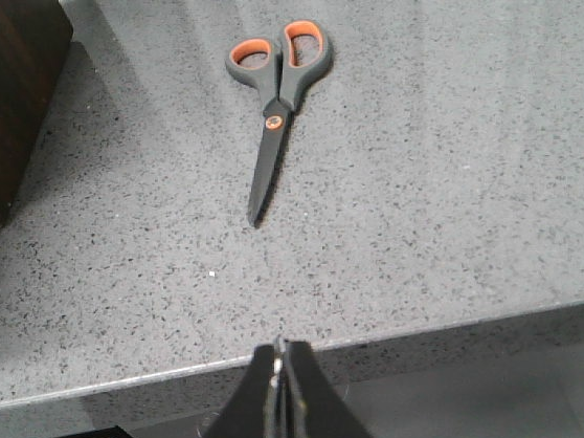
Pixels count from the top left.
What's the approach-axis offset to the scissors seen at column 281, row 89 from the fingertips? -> Still 10.1 inches.
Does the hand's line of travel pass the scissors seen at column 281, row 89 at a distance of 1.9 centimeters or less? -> nope
